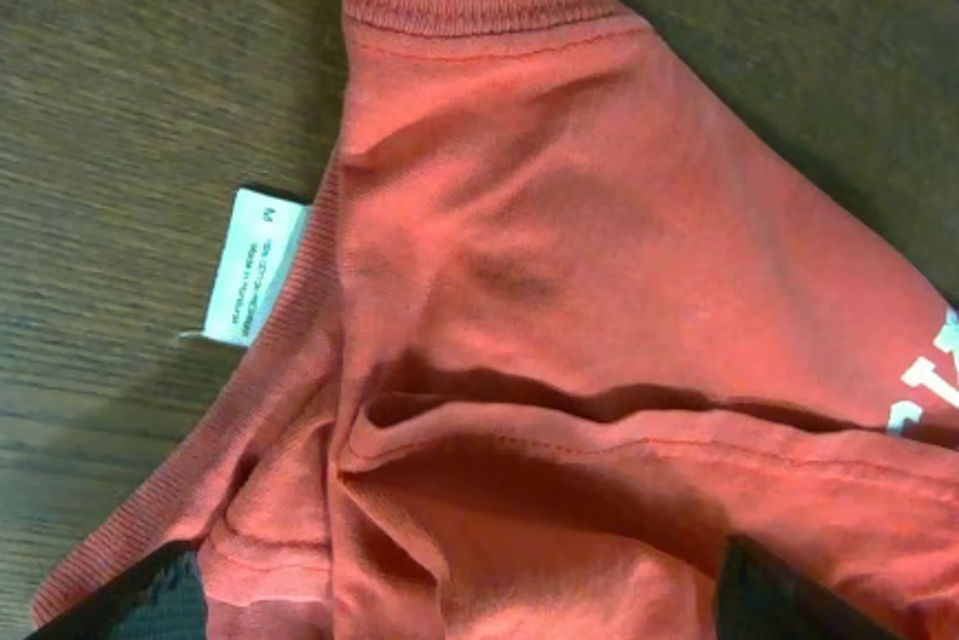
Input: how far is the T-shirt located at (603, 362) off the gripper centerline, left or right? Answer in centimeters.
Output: 3.2 cm right, more or less.
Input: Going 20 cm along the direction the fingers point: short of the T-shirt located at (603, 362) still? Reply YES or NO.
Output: NO
